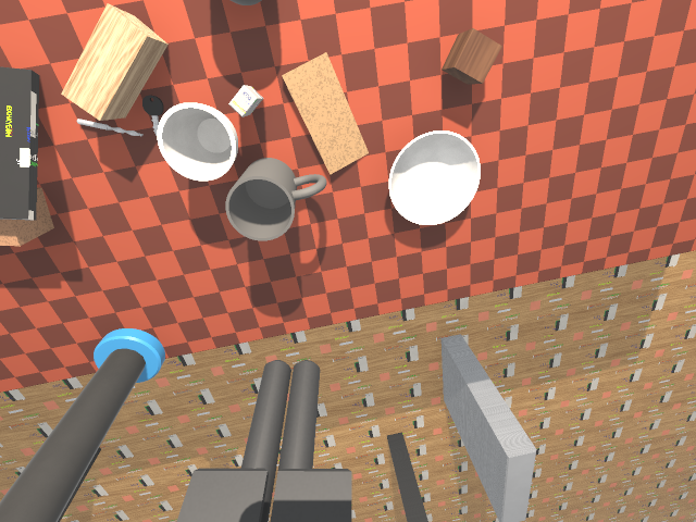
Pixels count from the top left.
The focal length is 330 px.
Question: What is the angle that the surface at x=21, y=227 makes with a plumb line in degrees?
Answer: 0

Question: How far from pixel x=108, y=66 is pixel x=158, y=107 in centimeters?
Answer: 6.2

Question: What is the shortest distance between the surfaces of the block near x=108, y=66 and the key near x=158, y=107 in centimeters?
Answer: 0.6

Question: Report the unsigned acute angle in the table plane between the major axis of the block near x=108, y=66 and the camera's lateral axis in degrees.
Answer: 49

